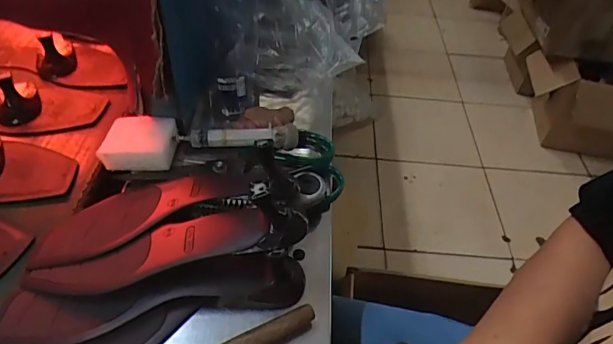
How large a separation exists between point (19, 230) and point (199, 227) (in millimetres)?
181

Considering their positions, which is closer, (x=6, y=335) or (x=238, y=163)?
(x=6, y=335)

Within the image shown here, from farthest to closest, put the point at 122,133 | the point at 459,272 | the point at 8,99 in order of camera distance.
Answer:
1. the point at 459,272
2. the point at 8,99
3. the point at 122,133

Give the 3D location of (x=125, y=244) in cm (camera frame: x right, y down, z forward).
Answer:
(-14.4, 5.8, 35.6)

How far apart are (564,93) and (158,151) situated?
1.655 m

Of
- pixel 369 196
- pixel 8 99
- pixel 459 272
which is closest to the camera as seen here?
pixel 8 99

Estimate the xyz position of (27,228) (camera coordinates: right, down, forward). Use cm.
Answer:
(-25.1, 5.1, 40.3)

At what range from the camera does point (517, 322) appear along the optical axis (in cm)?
28.3

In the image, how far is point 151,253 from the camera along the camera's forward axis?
1.121 ft

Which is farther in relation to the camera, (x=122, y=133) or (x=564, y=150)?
(x=564, y=150)

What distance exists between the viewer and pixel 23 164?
46.0 cm

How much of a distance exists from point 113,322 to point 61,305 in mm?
43

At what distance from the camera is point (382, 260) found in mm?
1405

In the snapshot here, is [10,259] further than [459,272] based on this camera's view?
No

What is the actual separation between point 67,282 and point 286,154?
22.5cm

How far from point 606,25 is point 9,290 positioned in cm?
194.1

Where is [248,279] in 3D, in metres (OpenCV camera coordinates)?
(-0.044, 0.082, 0.341)

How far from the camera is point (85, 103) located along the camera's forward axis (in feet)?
1.735

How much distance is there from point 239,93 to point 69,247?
0.747 ft

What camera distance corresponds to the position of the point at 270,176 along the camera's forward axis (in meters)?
0.379

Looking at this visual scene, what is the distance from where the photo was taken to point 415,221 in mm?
1612

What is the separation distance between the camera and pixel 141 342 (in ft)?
1.053

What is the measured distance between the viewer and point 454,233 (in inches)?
64.94
